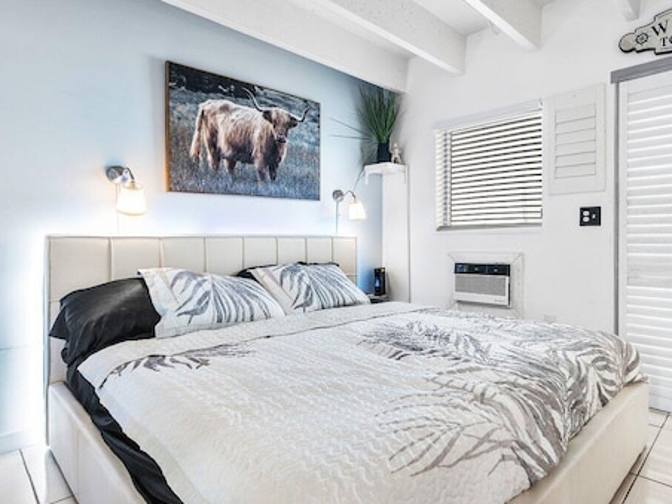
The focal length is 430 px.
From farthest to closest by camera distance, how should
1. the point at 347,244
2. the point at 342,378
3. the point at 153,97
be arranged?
the point at 347,244 > the point at 153,97 > the point at 342,378

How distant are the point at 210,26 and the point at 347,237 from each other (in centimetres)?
181

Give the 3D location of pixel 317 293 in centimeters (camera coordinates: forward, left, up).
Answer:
(268, 10, -25)

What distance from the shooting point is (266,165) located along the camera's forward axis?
320 centimetres

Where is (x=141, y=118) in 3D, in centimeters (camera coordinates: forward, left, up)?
(266, 113, 80)

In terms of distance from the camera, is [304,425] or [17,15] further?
[17,15]

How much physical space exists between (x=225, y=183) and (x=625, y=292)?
269 cm

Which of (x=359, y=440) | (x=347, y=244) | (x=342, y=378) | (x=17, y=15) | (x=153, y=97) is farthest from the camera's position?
(x=347, y=244)

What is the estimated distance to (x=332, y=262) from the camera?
136 inches

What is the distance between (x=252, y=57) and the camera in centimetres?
309

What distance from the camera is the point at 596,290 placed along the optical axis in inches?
105

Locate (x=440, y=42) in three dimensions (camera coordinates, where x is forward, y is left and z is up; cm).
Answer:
(312, -79, 158)

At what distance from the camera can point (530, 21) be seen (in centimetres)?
274

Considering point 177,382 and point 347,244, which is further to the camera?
point 347,244

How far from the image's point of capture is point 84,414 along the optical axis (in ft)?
6.02

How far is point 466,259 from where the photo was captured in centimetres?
338

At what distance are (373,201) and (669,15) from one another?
2.52 metres

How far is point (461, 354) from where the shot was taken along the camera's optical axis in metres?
1.60

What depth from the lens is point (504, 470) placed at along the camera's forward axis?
3.32 ft

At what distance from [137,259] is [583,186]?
2.78 meters

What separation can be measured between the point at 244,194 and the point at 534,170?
82.4 inches

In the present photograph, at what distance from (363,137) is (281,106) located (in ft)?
2.99
